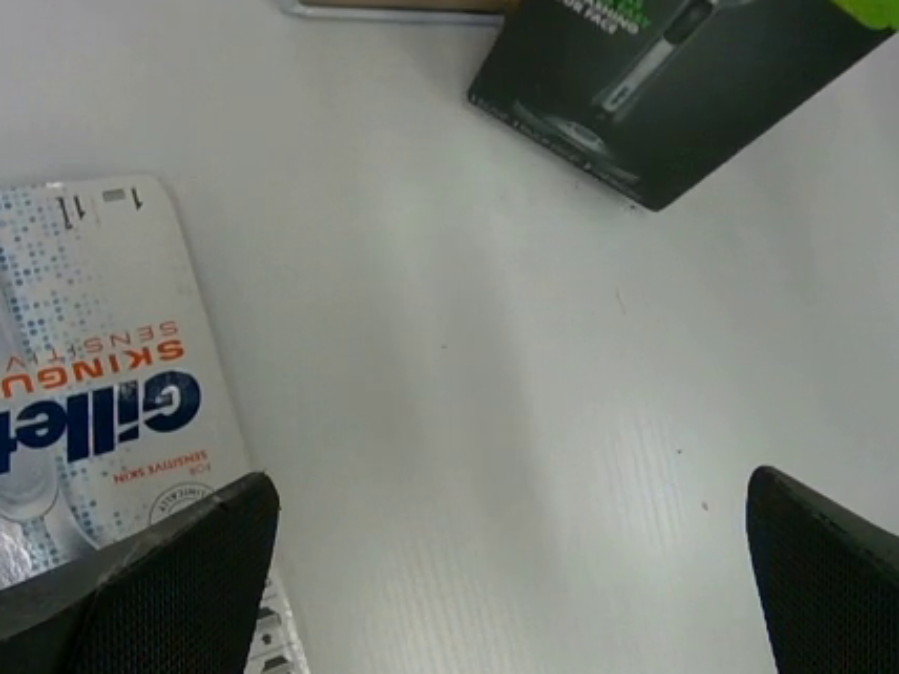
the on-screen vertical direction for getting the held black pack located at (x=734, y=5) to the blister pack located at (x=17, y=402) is down
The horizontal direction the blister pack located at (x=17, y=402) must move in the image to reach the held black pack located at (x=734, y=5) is right.
